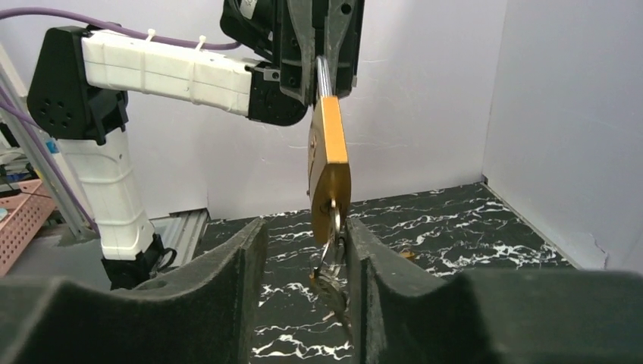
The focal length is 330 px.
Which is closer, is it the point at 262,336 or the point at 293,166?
the point at 262,336

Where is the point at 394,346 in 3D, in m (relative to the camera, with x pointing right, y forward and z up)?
(0.014, 0.062, -0.030)

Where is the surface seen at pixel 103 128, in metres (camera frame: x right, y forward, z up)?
(-0.267, 0.398, 0.069)

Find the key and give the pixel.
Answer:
[330, 289]

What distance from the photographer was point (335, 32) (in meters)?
0.226

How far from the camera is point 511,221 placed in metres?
0.701

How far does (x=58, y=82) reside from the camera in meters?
0.349

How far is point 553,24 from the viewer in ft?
1.946

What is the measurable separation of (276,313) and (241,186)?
369 mm

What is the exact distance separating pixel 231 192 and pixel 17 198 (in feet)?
1.863

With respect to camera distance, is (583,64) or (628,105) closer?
(628,105)

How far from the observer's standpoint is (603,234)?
55.3cm

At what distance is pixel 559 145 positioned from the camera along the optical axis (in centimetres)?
61.9

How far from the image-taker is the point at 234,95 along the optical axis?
35.8cm

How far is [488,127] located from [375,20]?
39.2 centimetres

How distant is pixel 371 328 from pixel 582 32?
68.9 centimetres

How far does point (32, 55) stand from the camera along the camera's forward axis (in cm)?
64.5
